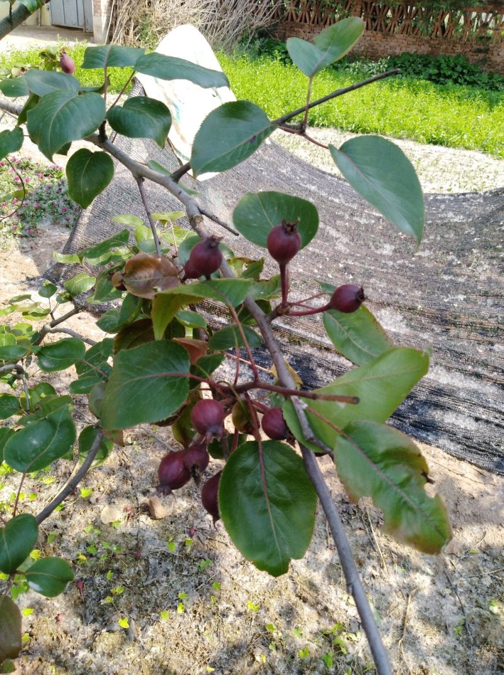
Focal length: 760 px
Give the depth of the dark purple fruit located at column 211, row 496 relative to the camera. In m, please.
around 0.394 m
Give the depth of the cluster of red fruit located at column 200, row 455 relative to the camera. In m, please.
around 0.385 m
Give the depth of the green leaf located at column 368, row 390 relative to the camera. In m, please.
around 0.333 m
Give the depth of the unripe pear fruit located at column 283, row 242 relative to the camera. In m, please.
around 0.368 m
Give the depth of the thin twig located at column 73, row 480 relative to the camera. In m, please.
around 0.484 m
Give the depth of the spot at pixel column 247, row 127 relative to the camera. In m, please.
around 0.408 m
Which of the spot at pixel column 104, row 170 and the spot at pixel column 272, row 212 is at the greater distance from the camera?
the spot at pixel column 104, row 170
